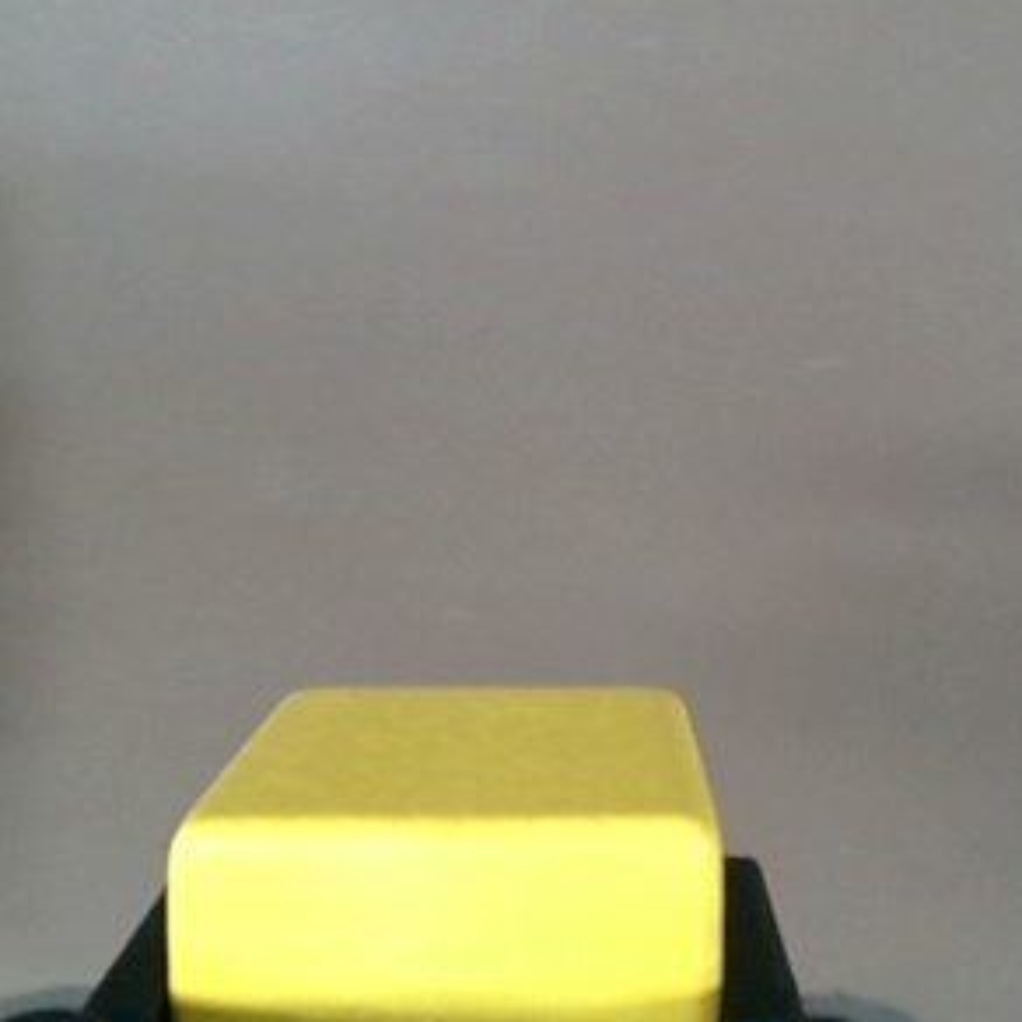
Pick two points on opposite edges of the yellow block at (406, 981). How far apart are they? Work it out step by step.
True size ≈ 4.9 cm
Endpoints: (173, 981), (719, 981)
Size in pixels = 719 - 173 = 546 px
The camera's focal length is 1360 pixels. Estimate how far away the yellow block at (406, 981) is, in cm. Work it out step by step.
Distance from the camera = focal length * true size / size in pixels = 1360 * 4.9 / 546 = 12.2 cm
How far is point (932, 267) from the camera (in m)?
0.534
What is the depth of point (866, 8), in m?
0.516
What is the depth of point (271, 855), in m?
0.122
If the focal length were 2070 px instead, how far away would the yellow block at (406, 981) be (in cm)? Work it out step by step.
Distance from the camera = focal length * true size / size in pixels = 2070 * 4.9 / 546 = 18.6 cm
